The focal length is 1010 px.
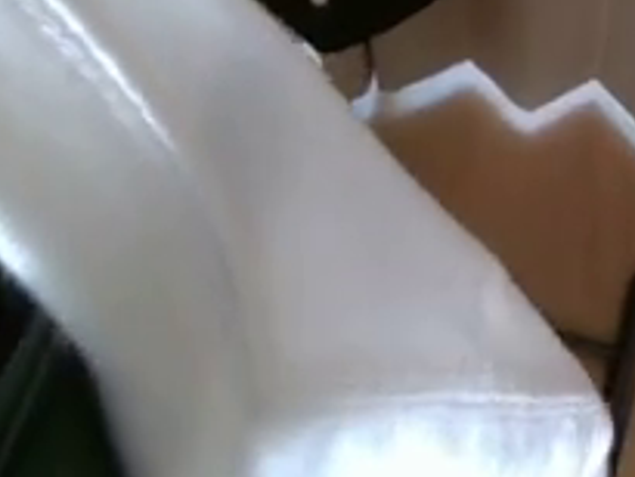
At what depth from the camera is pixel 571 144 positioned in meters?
1.40

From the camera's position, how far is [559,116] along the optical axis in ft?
4.66

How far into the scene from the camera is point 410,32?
4.316 feet

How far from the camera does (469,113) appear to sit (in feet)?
4.73

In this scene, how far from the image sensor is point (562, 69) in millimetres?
1317

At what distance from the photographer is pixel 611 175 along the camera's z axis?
1372 millimetres
